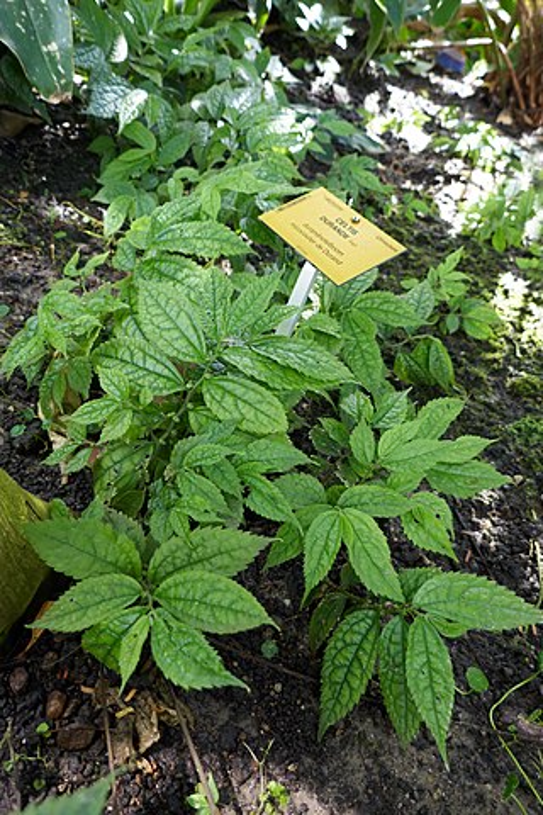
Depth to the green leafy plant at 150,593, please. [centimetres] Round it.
74cm

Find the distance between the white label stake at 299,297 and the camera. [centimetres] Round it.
91cm

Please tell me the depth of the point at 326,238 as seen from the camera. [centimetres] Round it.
89cm

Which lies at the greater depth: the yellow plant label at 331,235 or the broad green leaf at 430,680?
the yellow plant label

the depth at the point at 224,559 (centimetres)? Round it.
74cm

